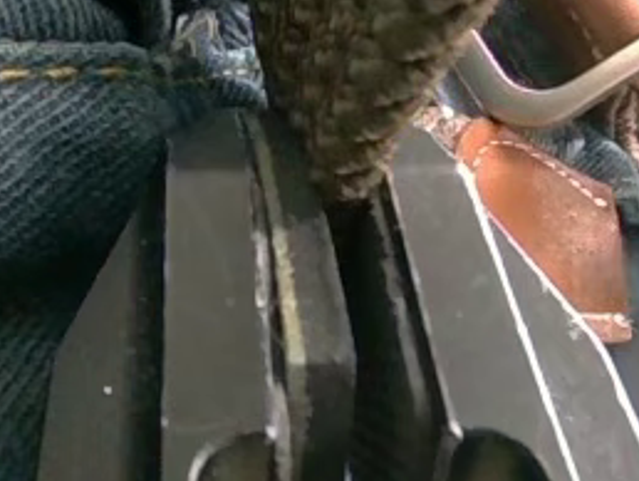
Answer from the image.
Which would the camera see as farther away: pixel (35,105) or pixel (528,172)?
pixel (528,172)

